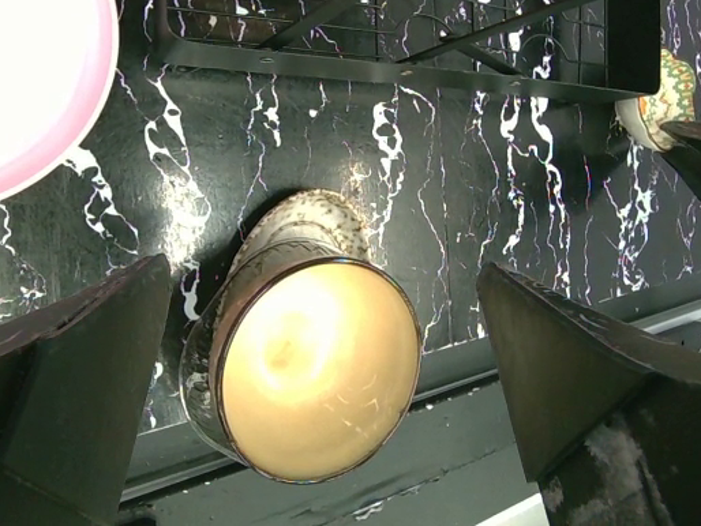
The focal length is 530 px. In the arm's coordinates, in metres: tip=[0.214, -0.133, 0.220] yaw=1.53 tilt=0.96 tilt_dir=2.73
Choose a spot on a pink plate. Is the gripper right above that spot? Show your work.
Pink plate: at (7, 15)
Going straight down, the gripper lands at: (172, 233)
Offset right in the picture: about -0.092 m
Offset up in the picture: about 0.119 m
Picture right, in the arm's axes = (cos(yaw), sin(yaw)) = (cos(1.53), sin(1.53)) = (0.041, 0.999)
Picture up, in the arm's axes = (-sin(yaw), cos(yaw)) = (-0.999, 0.041)
Move = offset right * picture right + offset up * picture up = -0.092 * (0.041, 0.999) + 0.119 * (-0.999, 0.041) = (-0.123, -0.087) m
Goal = tip + move = (0.214, -0.133) + (-0.123, -0.087) = (0.091, -0.220) m
Distance to move = sqrt((-0.123)^2 + (-0.087)^2) = 0.151 m
Lined up (within 0.02 m)? 0.151 >= 0.02, so no
